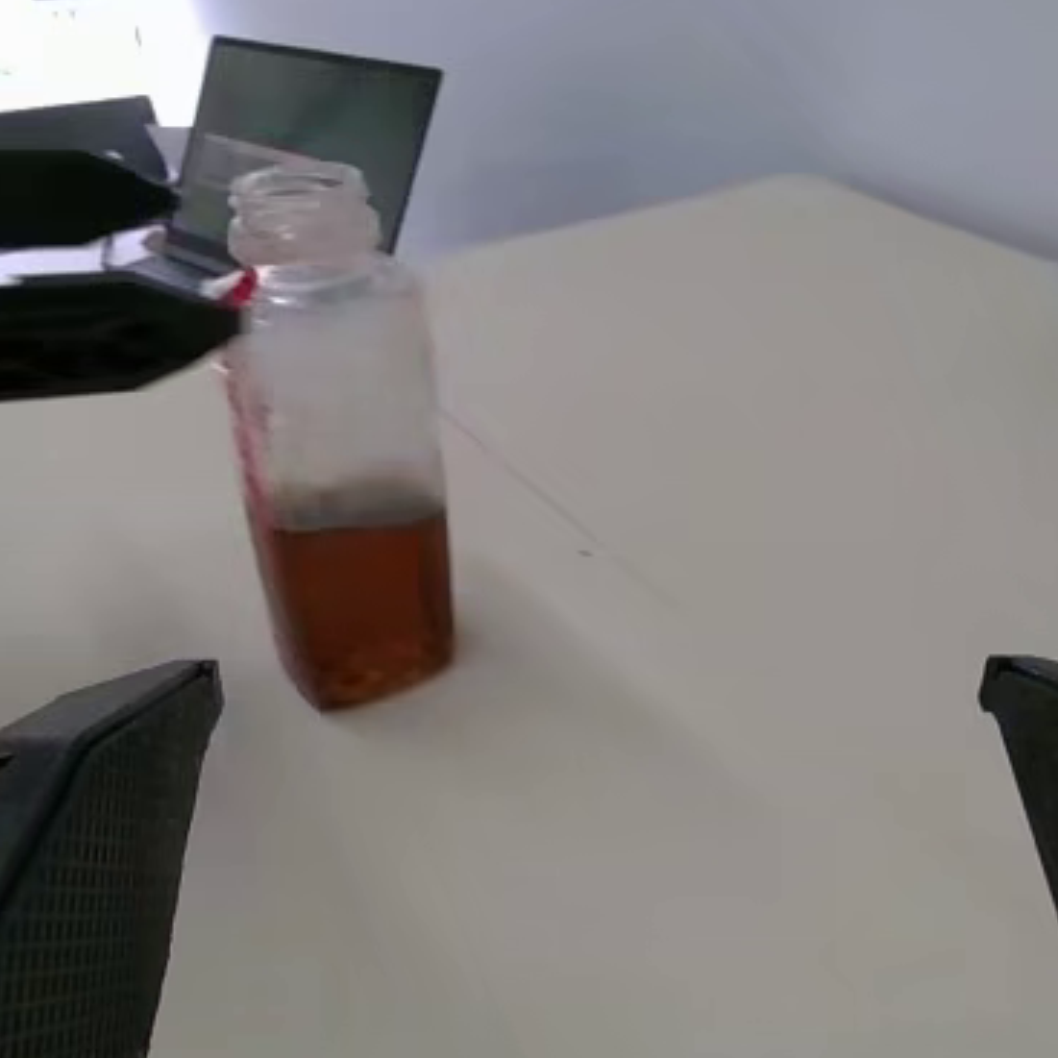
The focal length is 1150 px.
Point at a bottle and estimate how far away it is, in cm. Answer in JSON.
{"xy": [335, 350], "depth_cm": 31.7}
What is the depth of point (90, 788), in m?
0.074
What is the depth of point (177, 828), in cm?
9.0
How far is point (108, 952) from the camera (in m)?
0.074
